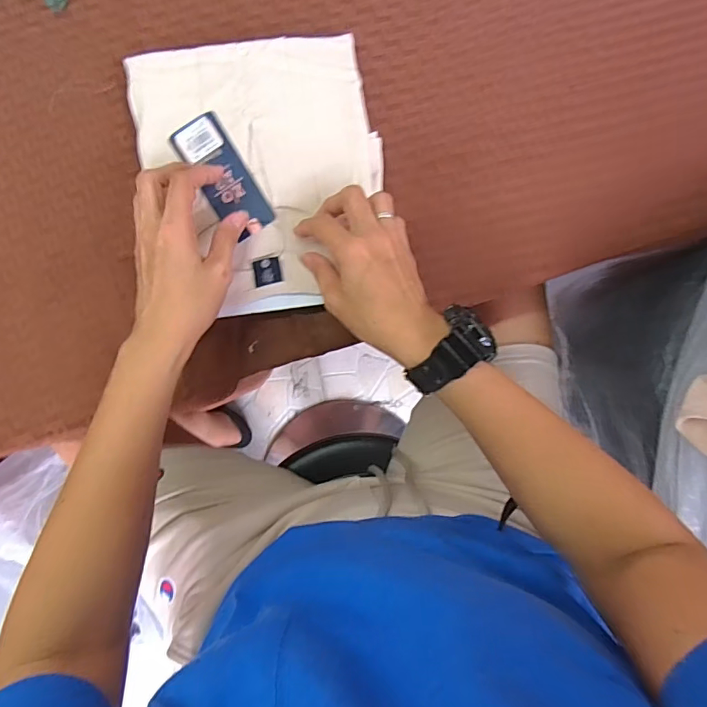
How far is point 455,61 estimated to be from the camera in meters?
0.472

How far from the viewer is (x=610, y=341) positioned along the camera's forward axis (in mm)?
546

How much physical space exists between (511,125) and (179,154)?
31.7 cm

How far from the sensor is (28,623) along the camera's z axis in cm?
29.1

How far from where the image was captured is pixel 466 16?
0.475m

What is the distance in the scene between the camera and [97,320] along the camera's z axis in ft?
1.427

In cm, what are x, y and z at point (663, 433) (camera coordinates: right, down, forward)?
(25.7, 6.6, 42.4)

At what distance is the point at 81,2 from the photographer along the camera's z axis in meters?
0.451

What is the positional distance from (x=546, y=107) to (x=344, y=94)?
0.200 metres

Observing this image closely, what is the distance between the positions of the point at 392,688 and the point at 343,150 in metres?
0.396

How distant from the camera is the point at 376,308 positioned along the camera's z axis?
1.159 feet

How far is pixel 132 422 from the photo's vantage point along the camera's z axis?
1.071 feet

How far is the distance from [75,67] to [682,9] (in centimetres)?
60.4

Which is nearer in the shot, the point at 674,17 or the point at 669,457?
the point at 669,457

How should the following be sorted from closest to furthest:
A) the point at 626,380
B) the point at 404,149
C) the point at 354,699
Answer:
the point at 354,699, the point at 404,149, the point at 626,380

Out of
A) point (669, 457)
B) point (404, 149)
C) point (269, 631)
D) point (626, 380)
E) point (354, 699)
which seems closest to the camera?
point (354, 699)

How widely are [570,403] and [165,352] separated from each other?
46.7cm

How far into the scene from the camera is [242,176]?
418mm

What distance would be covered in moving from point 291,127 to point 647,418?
1.412 feet

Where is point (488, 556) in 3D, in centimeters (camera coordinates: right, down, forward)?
(9.6, 14.6, 36.1)

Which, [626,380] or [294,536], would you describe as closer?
[294,536]

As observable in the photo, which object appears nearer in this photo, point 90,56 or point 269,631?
point 269,631

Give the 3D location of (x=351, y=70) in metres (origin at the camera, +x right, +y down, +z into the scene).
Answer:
(-0.003, -0.265, 0.437)
